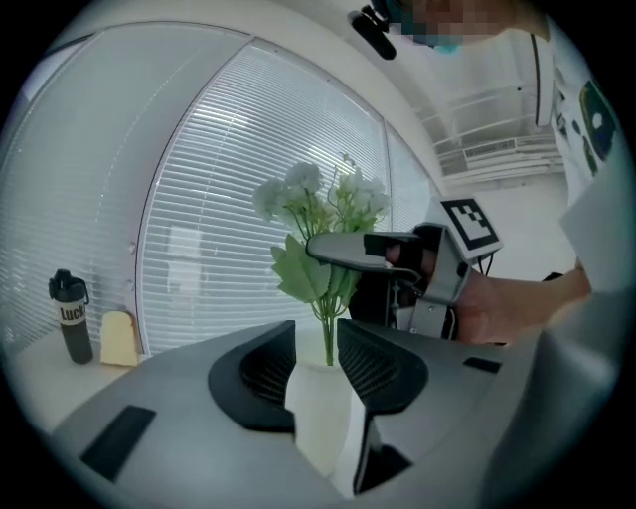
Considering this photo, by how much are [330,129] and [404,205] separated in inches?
30.00

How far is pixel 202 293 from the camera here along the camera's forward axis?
0.352 metres

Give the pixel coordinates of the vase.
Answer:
(323, 419)

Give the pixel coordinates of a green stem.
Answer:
(327, 333)

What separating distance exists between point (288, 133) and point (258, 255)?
49.8cm

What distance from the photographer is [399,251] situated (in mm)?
124

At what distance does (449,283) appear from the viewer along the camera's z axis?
0.099 meters

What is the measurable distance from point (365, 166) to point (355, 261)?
2.754 feet

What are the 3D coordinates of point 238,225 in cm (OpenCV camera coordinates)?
(-23.9, -8.3, 41.5)

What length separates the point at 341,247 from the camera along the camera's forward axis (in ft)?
0.427

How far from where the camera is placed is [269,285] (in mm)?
468

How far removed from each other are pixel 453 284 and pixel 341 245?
0.104 m

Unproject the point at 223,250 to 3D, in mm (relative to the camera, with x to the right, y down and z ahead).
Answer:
(-273, -8, 390)

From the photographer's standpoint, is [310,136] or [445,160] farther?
[445,160]

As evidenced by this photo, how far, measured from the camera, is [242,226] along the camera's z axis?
42.4cm

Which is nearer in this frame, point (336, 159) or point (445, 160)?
point (336, 159)

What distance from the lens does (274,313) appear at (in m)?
0.474

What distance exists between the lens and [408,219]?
41.47 inches

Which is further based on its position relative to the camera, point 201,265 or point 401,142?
point 401,142
